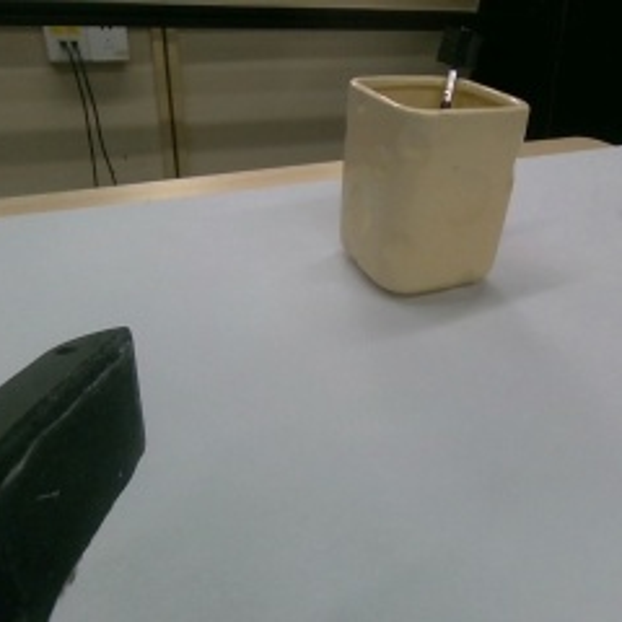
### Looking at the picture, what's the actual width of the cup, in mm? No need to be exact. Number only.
95

